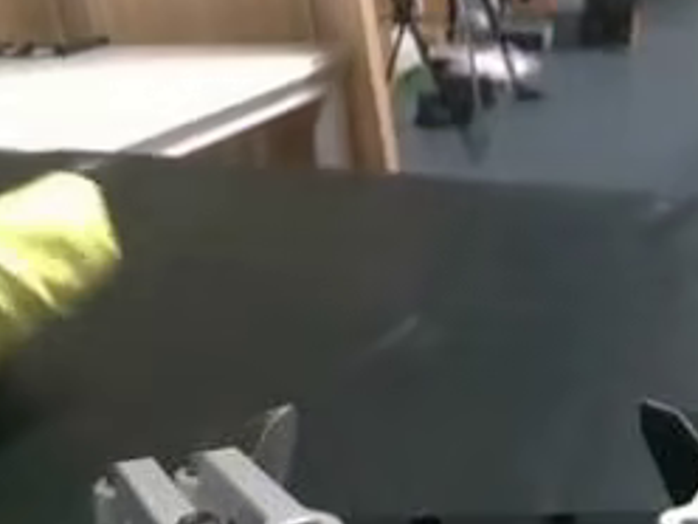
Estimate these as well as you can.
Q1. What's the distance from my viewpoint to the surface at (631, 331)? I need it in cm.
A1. 46.5cm

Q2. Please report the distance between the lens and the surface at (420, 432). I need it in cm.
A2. 41.2cm

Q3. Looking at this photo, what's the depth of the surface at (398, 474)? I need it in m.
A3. 0.386m

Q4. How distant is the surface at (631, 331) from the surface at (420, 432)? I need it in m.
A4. 0.130m

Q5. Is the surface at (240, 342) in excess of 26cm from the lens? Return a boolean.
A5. true

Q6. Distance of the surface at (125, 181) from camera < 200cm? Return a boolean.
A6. true

